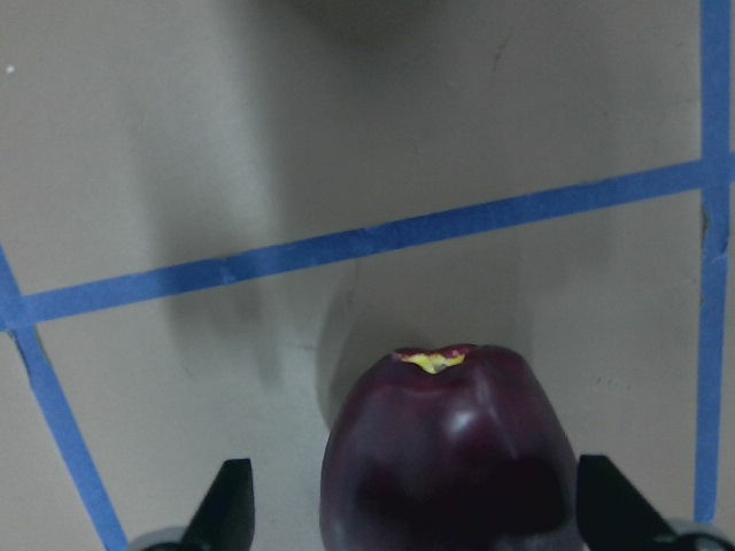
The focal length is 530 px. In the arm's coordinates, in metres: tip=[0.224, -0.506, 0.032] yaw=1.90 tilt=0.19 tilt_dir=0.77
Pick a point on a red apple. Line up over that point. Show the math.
Red apple: pixel (450, 458)
Where the gripper would land: (411, 468)
Error right in the image ≈ 0.010 m
Error up in the image ≈ 0.009 m
Image right, in the arm's axes = (cos(yaw), sin(yaw)) = (cos(1.90), sin(1.90)) = (-0.323, 0.946)
Image up, in the arm's axes = (-sin(yaw), cos(yaw)) = (-0.946, -0.323)
Move = error right · image right + error up · image up = 0.010 · (-0.323, 0.946) + 0.009 · (-0.946, -0.323) = (-0.012, 0.007) m
Target = tip + move = (0.224, -0.506) + (-0.012, 0.007) = (0.212, -0.499) m
Length of the move = √((-0.012)² + 0.007²) = 0.014 m
Lined up already (within 0.02 m)? 0.014 < 0.02, so yes
